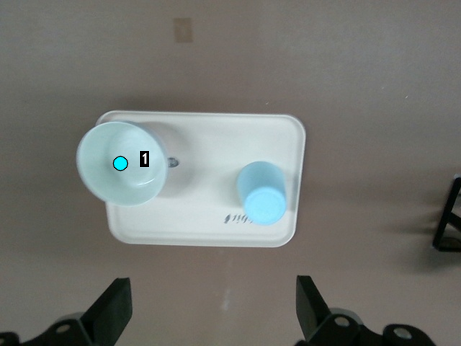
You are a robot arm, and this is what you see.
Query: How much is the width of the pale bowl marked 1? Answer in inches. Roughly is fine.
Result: 5 inches
